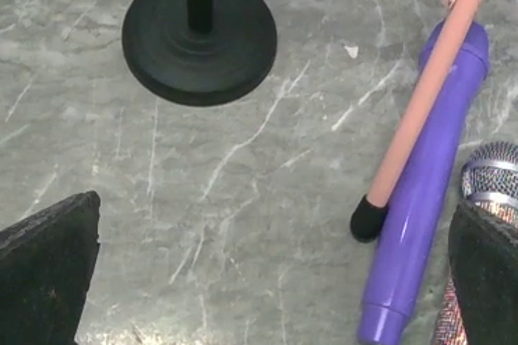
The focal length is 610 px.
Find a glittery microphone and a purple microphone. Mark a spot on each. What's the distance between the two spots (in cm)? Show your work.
Glittery microphone: at (501, 183), depth ≈ 37.3 cm
Purple microphone: at (419, 193), depth ≈ 37.7 cm
Gap across the image ≈ 5.1 cm
Depth gap = 37.7 - 37.3 = 0.4 cm
Total distance = √(gap across the image² + depth gap²) = √(5.1² + 0.4²) = 5.1 cm
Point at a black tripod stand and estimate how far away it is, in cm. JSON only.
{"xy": [197, 25], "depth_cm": 41.6}
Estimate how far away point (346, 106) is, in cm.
43.5
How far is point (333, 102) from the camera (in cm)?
43.5
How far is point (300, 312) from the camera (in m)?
0.369
